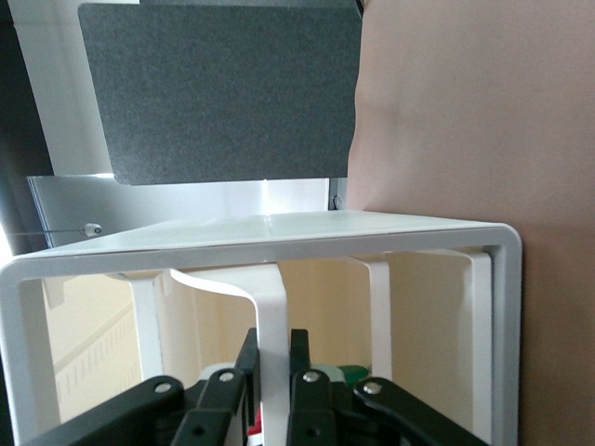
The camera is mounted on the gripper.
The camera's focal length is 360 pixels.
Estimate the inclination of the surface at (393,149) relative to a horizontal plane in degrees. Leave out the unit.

0

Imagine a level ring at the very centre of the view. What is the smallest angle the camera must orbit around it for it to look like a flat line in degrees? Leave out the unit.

6

